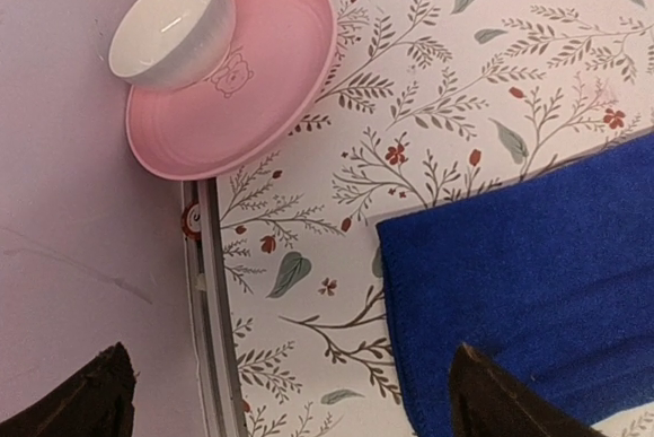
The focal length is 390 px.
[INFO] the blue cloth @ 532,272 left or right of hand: Right.
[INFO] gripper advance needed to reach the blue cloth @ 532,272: 0.065 m.
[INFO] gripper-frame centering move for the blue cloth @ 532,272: Right 0.121 m / down 0.026 m.
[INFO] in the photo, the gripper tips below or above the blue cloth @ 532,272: Below.
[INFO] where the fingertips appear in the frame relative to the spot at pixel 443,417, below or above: Above.
